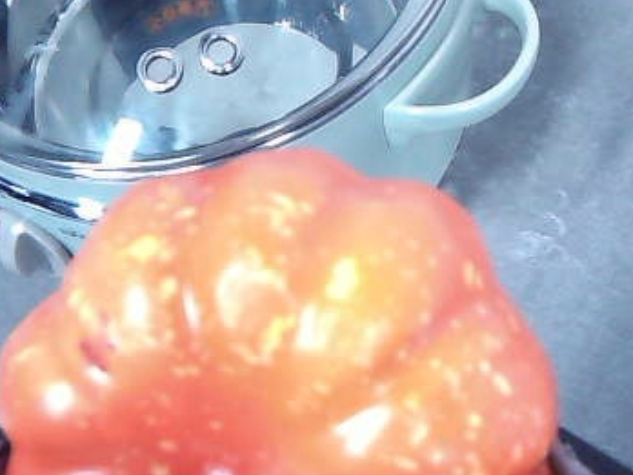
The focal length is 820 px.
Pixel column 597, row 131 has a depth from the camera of 17 inches.
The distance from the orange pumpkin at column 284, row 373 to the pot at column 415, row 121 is 9 inches.
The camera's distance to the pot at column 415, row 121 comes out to 12 inches.
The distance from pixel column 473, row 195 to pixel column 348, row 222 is 13 inches.
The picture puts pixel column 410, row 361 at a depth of 4 inches.
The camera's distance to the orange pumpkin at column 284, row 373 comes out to 4 inches.
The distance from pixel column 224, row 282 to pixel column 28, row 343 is 1 inch.
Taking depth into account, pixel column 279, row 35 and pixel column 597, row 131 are 7 inches apart.
